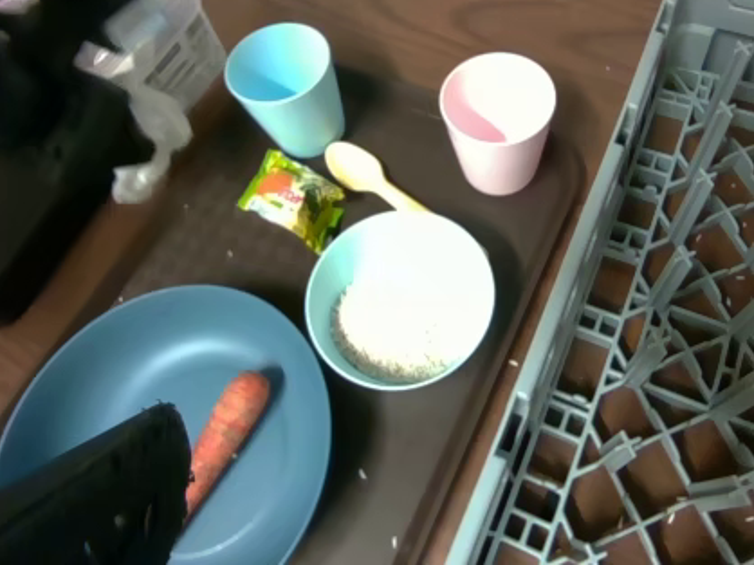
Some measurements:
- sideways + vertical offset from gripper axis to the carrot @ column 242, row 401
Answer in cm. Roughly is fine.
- Left: 14 cm and down: 18 cm.
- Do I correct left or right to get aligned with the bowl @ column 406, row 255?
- Left.
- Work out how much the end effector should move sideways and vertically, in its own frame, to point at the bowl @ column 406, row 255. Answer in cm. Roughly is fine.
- Left: 4 cm and down: 11 cm.
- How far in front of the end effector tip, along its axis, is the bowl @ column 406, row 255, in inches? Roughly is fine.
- 12 in.
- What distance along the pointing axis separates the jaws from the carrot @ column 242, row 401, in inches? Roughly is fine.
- 9 in.
